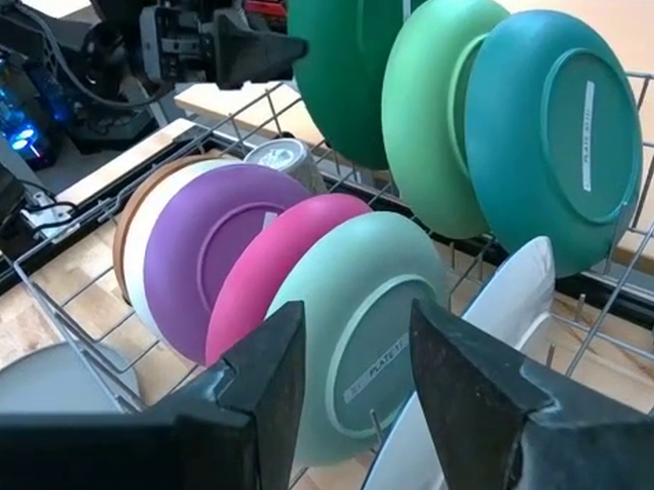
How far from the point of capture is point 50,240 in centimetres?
72.0

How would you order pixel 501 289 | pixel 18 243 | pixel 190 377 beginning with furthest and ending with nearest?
pixel 18 243
pixel 190 377
pixel 501 289

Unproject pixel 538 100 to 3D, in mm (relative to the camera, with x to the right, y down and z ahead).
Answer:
(163, -112, 345)

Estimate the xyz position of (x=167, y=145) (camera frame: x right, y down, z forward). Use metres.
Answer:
(-0.313, -0.196, 0.885)

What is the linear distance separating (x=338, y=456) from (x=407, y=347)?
0.085 meters

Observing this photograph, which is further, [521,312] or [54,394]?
[54,394]

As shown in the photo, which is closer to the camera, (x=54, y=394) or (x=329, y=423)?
(x=329, y=423)

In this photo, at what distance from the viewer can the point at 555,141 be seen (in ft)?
1.169

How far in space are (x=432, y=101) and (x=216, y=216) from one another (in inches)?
8.15

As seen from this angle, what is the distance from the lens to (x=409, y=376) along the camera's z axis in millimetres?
325

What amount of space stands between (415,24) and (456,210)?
6.67 inches

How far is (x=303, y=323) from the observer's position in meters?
0.096

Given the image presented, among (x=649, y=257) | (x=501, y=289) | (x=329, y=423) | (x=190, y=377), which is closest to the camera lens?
(x=501, y=289)

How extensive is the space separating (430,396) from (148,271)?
1.036ft

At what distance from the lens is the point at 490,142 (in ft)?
1.132

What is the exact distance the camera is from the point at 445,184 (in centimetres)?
40.4

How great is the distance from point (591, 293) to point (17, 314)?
0.747m

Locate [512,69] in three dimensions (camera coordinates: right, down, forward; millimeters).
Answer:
(143, -135, 347)

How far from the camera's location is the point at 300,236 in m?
0.290

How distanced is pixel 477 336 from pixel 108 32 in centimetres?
47.4

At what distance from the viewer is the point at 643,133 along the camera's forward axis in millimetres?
620

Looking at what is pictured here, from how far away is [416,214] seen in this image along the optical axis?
43.0cm

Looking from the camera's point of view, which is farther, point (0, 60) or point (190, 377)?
point (0, 60)
